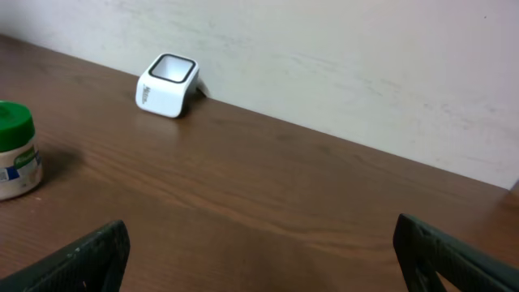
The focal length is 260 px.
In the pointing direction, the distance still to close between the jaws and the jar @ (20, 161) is 15.3 centimetres.
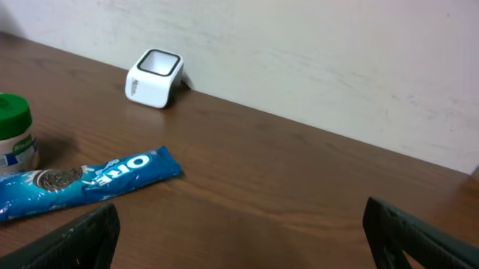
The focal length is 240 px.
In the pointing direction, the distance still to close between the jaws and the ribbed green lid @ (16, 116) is 15.6 centimetres.
